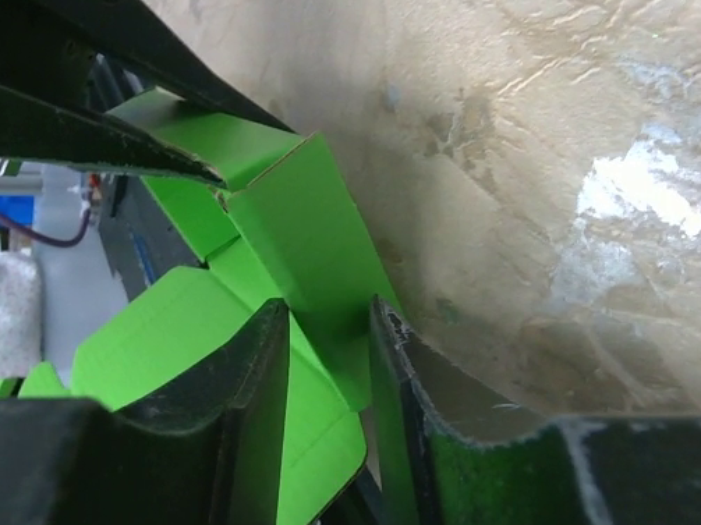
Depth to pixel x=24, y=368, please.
78.2cm
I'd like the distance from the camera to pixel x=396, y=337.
11.0cm
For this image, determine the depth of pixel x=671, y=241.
11.0cm
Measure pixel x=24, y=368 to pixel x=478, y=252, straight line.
82.7cm
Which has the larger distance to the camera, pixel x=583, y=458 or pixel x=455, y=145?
pixel x=455, y=145
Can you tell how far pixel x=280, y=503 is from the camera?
15.2cm
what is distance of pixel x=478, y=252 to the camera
14.9cm
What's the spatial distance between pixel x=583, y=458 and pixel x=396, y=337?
7.8cm
